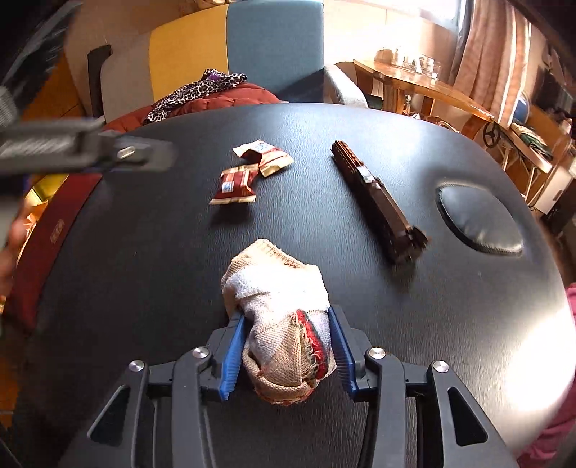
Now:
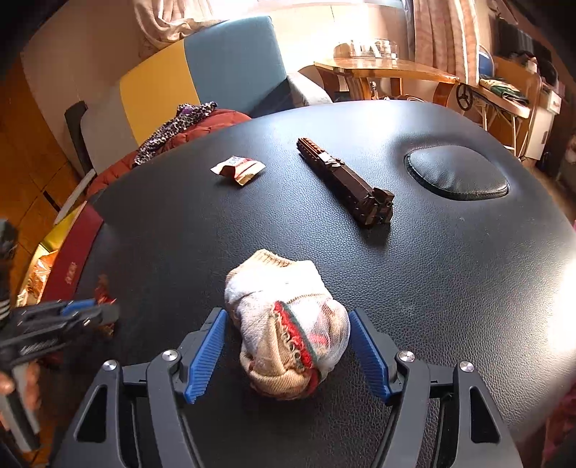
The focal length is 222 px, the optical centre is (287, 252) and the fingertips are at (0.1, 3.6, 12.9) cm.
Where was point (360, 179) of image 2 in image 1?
[399, 210]
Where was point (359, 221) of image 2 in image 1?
[388, 256]
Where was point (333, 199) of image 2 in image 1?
[362, 220]
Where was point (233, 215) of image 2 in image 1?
[252, 208]
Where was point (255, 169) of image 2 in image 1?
[282, 161]
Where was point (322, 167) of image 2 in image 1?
[358, 181]
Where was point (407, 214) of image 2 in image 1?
[432, 256]
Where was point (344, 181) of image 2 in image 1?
[381, 207]
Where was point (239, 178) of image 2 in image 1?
[264, 168]
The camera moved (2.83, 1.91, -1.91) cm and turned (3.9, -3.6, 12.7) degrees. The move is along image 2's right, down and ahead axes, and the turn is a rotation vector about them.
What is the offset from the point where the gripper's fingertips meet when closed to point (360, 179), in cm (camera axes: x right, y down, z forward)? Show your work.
Same point in image 1: (399, 210)
Lens distortion: too large to triangulate
Estimated depth: about 17.8 cm
Right of the camera: about 6.4 cm
Down from the camera: about -6.4 cm
Offset = (right, down, depth) - fingertips = (6.4, -6.4, 17.8) - (0.1, 3.6, 12.9) = (6.3, -10.0, 4.9) cm
Would the fingertips close on that exact spot? no
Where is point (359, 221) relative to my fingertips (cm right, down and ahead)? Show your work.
Same point in image 1: (388, 256)
Lens distortion: too large to triangulate
Estimated depth: about 17.9 cm
Right of the camera: about 6.1 cm
Down from the camera: about -2.6 cm
Offset = (right, down, depth) - fingertips = (6.1, -2.6, 17.9) - (0.1, 3.6, 12.9) = (6.0, -6.2, 5.0) cm
Would the fingertips close on that exact spot? no
